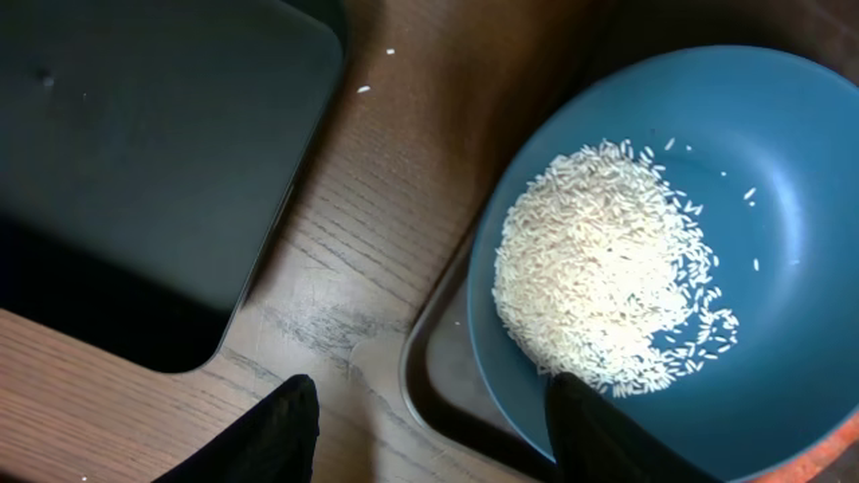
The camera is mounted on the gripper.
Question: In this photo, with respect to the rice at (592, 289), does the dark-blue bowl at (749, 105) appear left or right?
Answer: right

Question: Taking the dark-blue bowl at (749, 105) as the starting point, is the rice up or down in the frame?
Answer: down

